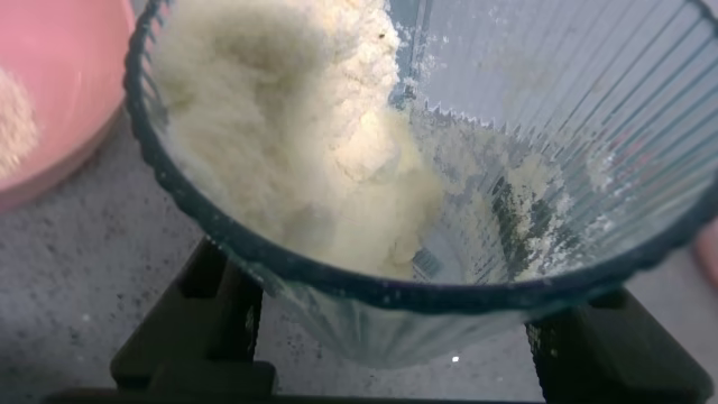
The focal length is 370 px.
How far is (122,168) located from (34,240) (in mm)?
50

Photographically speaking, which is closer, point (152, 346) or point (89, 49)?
point (152, 346)

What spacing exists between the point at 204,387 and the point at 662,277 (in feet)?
2.143

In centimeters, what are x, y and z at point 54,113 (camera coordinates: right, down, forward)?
(-14.3, -4.4, 17.1)

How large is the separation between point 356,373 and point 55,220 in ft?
0.583

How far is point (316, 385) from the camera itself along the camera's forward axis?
0.677ft

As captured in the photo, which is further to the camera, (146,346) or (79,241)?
(79,241)

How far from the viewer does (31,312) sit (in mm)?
154

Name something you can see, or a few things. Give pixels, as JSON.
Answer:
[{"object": "powder", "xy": [303, 146]}]

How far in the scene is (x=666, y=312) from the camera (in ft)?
1.593

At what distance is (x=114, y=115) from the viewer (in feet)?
0.429

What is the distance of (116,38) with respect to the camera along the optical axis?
14.8 centimetres

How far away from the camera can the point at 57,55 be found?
0.564 feet

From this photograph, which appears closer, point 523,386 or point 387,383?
point 387,383

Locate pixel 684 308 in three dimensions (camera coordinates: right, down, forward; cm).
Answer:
(47.4, 14.7, 52.0)

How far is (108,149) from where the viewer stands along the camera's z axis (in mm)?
190

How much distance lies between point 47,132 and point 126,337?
0.333 feet

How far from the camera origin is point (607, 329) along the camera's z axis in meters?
0.075
